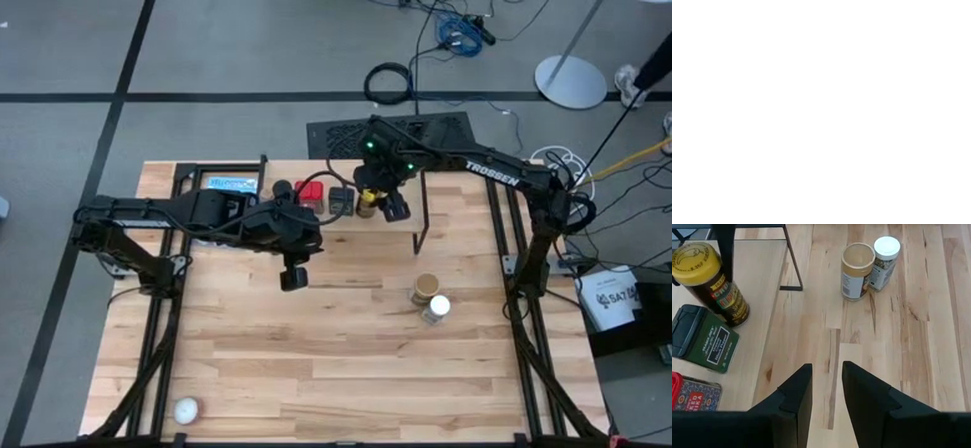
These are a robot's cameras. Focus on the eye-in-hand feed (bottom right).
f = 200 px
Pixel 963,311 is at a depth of 42.6 cm.
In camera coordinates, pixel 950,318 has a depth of 42.2 cm.
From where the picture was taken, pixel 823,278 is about 48.0 cm away.
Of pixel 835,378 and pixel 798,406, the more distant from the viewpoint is pixel 835,378.
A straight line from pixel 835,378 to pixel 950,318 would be 26.4 cm long.
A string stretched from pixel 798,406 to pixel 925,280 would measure 48.2 cm.
